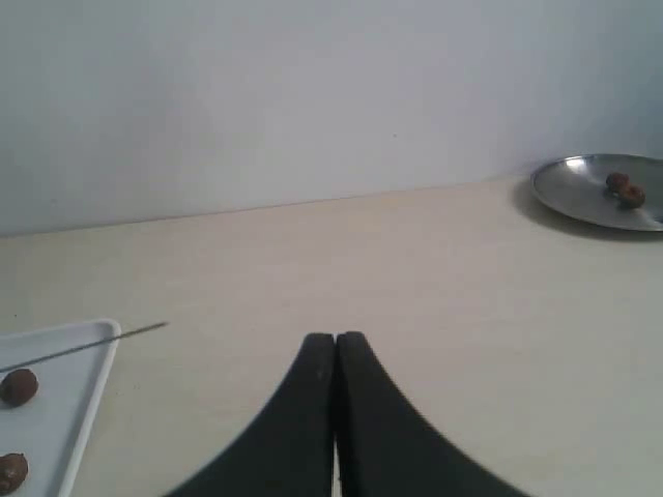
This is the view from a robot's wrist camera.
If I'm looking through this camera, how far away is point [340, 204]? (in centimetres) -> 68.8
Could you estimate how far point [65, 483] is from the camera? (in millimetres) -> 334
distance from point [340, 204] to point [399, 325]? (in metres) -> 0.267
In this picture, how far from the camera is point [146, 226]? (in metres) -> 0.683
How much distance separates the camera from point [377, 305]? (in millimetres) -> 481
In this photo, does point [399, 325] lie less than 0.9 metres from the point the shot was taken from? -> Yep.
